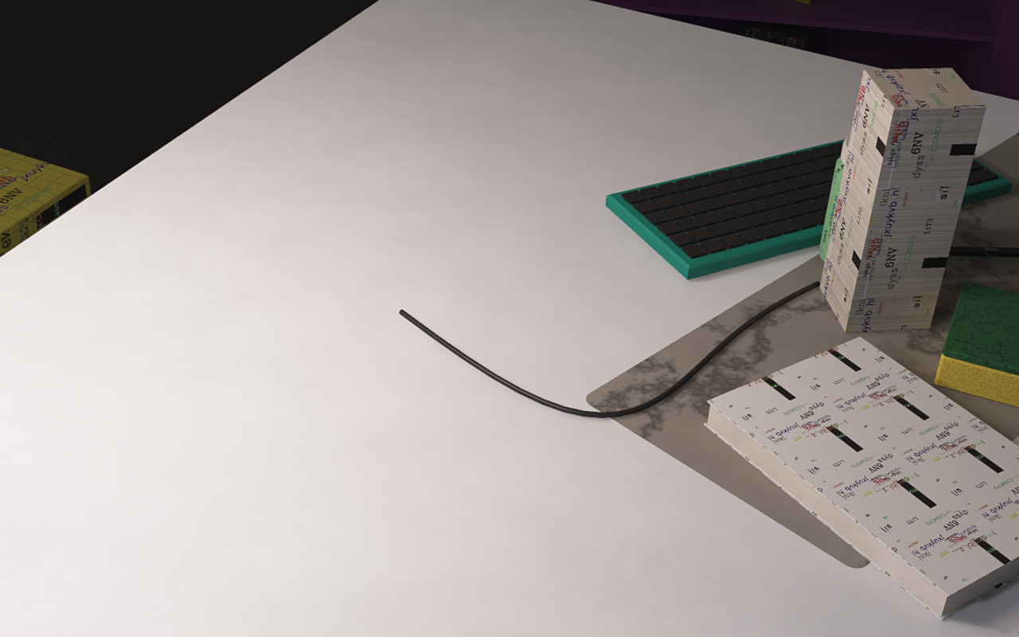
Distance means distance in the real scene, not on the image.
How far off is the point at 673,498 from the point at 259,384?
313 mm

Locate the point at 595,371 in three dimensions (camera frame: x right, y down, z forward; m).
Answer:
(0.064, 0.040, 1.134)

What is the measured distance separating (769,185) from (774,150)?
0.097m

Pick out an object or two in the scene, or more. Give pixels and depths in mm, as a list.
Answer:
- box [899,197]: 1124 mm

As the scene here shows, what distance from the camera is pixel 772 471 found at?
1038mm

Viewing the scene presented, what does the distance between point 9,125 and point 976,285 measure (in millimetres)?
2601

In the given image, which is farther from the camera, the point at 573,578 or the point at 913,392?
the point at 913,392

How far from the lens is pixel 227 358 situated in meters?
1.124

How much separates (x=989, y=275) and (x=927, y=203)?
6.98 inches

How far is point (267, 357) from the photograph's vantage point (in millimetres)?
1128

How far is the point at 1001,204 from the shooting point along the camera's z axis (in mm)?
1374

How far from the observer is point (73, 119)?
3340 mm

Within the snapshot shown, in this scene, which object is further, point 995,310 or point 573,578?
point 995,310

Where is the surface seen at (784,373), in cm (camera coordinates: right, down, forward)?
(20.2, 4.1, 110.6)

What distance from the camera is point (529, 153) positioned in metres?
1.409

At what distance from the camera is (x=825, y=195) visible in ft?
4.405

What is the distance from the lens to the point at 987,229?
1335 mm
